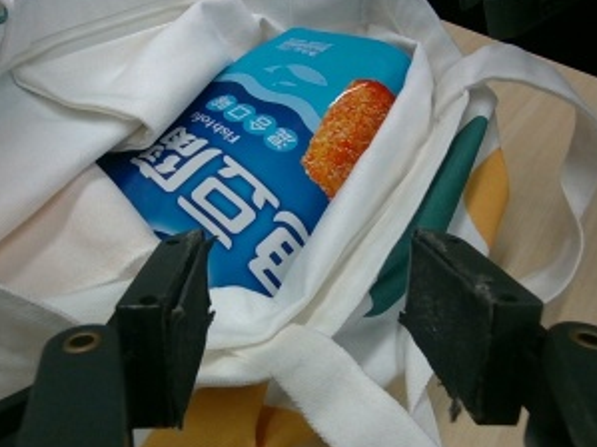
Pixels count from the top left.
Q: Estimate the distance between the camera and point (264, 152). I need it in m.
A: 0.218
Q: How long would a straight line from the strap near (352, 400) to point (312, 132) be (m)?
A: 0.141
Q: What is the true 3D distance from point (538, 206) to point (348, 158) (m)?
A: 0.193
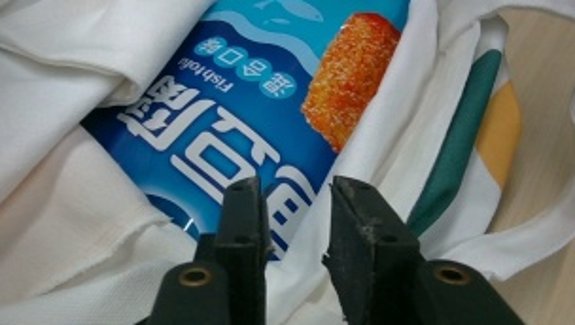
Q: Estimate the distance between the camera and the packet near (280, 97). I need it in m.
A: 0.194
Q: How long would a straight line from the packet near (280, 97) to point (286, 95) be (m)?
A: 0.003
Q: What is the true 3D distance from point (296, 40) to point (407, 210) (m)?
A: 0.108
